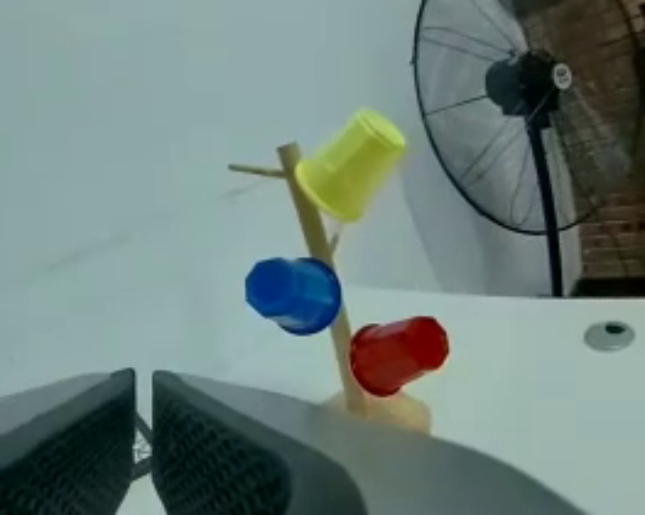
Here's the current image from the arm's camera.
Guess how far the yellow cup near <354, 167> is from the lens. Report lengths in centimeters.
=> 30.9 centimeters
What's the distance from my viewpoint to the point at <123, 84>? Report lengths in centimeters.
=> 51.7 centimeters
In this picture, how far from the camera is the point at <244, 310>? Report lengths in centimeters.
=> 69.2 centimeters
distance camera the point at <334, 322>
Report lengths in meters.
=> 0.404 meters
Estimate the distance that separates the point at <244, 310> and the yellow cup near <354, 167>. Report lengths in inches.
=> 17.7 inches
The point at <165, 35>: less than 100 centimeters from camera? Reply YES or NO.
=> YES
